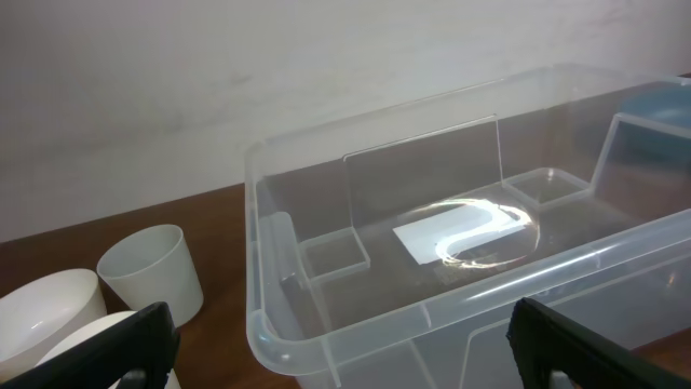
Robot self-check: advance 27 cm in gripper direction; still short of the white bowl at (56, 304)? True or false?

False.

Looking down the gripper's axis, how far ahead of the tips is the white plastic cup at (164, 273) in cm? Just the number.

17.4

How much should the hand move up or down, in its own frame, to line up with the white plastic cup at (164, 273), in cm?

12.5 down

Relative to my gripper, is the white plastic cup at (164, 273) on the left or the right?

left

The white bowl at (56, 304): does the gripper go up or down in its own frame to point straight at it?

down

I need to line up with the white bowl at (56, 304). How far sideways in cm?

31.1 to the left

